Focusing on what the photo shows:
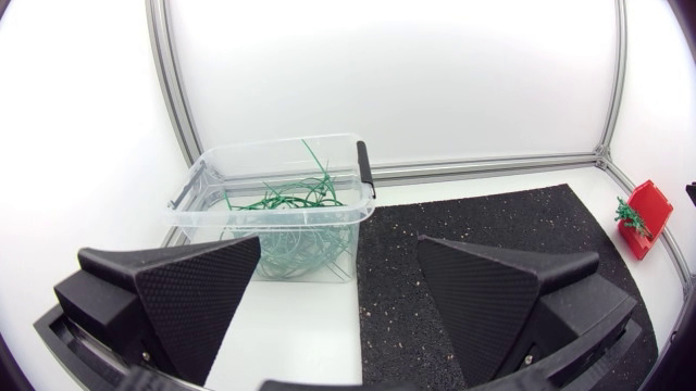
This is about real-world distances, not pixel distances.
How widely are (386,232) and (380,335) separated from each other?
191 millimetres

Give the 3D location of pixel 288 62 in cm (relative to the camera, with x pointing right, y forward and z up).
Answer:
(-9.7, 44.6, 22.8)

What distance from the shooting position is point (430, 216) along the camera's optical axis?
0.448 metres

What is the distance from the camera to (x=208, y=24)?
0.386 meters

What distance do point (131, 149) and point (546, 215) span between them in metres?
0.846

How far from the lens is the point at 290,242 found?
0.292 m

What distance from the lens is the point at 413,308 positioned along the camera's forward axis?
29.9 cm

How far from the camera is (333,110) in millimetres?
506

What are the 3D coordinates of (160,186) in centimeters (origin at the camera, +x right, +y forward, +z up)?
(-36.8, 41.6, -1.9)

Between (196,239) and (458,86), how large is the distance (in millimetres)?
572

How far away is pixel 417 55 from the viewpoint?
0.437 meters

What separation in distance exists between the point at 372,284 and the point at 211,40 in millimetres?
549

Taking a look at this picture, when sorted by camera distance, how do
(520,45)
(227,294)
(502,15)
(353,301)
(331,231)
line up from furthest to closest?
(520,45), (502,15), (353,301), (331,231), (227,294)

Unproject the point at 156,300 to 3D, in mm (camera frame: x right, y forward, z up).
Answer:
(-50, 47, -34)

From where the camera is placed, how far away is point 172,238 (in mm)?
413

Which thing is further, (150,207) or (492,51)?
(492,51)

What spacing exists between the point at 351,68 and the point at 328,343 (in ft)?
1.563

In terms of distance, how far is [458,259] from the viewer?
0.267 ft

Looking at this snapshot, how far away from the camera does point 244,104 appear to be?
0.493m

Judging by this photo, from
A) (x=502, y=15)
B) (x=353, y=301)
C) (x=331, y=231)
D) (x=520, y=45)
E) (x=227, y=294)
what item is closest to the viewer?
(x=227, y=294)

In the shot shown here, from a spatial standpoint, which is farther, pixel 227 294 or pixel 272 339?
pixel 272 339

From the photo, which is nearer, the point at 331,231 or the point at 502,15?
the point at 331,231

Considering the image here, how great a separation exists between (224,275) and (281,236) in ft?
0.668
